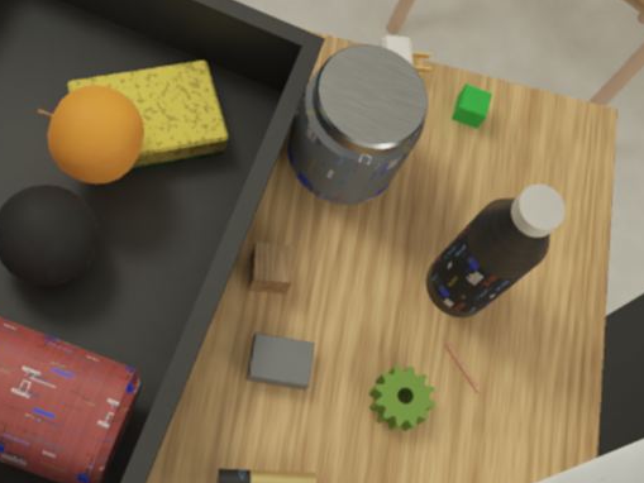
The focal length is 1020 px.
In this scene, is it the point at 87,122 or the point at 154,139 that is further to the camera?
the point at 154,139

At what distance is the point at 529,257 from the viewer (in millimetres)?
647

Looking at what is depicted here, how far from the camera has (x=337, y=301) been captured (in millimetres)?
742

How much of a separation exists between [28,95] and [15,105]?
0.47 inches

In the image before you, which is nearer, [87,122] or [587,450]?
[87,122]

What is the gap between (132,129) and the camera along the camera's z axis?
0.664 metres

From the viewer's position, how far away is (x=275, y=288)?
725 millimetres

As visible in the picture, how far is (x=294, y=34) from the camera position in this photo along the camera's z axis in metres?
0.724

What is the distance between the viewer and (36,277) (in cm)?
66.0

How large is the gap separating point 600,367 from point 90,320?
377 mm

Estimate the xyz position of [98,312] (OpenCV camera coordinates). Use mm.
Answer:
(-153, 49, 701)

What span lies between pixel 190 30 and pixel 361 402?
0.298 metres

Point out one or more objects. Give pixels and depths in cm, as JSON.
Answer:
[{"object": "block", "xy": [280, 362], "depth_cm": 70.2}, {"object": "bottle", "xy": [495, 250], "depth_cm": 64.8}, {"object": "gear", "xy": [409, 391], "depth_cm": 71.3}]

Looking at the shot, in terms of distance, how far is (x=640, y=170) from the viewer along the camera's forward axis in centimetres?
194.1

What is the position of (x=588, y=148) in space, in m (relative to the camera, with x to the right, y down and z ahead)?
(0.218, -0.076, 0.831)

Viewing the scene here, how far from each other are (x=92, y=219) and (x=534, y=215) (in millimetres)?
285

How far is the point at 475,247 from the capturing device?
663 millimetres
